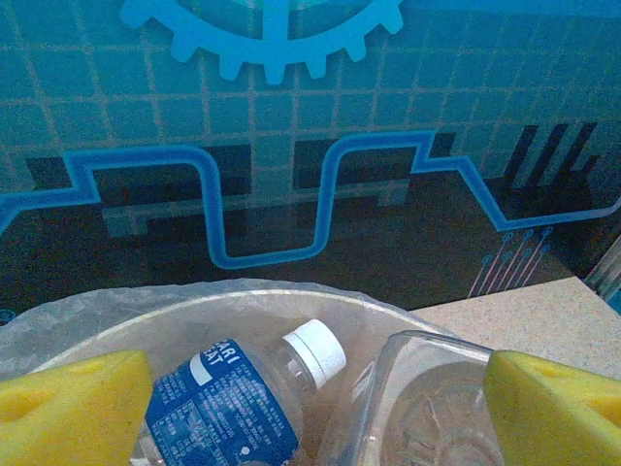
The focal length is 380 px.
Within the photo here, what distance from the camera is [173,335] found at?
18.5cm

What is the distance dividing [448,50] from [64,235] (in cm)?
38.0

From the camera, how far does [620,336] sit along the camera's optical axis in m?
0.57

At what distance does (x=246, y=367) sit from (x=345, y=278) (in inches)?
13.03

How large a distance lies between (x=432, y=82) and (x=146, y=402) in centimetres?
34.8

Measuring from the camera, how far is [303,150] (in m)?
0.35

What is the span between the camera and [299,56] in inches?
11.78

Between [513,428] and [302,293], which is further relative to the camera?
[302,293]

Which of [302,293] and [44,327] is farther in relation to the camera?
[302,293]

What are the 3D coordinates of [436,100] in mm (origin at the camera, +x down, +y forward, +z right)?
(-126, 360, 120)

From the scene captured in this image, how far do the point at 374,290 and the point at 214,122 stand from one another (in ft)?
1.04

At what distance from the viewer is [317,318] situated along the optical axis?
20.2cm

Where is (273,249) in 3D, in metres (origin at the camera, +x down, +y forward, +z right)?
(0.018, 0.419, -0.041)

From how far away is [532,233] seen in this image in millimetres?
546

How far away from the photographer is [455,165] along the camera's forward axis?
16.55 inches

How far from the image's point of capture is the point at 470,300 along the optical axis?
1.981ft

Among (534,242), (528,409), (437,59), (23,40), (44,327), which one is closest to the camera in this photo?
(528,409)
